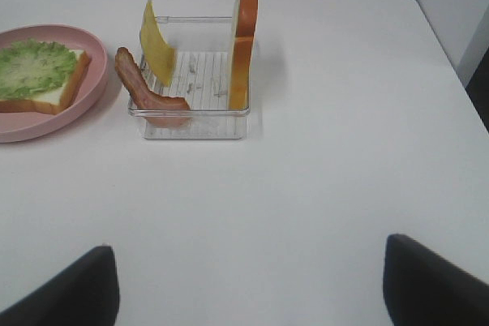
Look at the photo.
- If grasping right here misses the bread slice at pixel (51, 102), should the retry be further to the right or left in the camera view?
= left
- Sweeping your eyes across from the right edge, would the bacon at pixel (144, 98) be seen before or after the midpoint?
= after
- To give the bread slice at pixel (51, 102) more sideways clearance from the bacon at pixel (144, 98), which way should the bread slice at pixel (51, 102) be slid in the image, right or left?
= left
